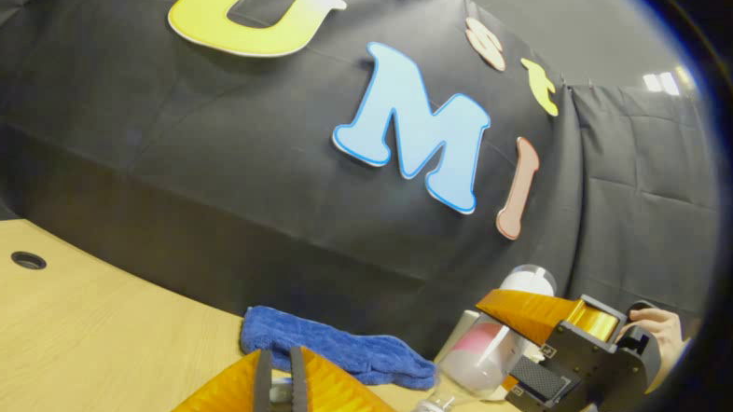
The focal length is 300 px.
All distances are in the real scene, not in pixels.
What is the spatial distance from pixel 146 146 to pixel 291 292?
0.40 metres

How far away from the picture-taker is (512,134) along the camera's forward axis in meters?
0.80

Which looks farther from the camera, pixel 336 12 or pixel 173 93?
pixel 336 12

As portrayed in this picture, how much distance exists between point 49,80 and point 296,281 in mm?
695

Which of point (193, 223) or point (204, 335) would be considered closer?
point (204, 335)

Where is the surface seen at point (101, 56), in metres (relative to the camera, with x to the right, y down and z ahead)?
(-0.466, -0.353, 0.330)

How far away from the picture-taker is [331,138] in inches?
21.79

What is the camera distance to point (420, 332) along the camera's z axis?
63.2 centimetres

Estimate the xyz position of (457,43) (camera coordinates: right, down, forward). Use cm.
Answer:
(32.0, -54.9, 76.0)

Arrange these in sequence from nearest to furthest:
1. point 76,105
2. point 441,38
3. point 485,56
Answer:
point 76,105, point 441,38, point 485,56

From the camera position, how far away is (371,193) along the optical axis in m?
0.58

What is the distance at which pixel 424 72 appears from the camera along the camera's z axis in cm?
67.8

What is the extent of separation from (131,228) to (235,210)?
194 mm

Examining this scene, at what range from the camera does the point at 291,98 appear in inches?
20.71

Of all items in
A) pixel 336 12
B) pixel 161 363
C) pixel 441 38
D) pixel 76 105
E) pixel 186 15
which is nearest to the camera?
pixel 161 363

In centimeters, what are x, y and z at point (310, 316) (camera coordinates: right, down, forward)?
(-9.8, 24.0, 52.7)

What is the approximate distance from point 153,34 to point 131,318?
58.6 centimetres

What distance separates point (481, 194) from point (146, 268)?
0.76 meters

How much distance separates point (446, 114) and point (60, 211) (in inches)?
34.17

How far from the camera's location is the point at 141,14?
0.36 m

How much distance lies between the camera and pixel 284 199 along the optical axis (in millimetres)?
508

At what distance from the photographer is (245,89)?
0.49 metres

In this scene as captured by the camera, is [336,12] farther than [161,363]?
Yes
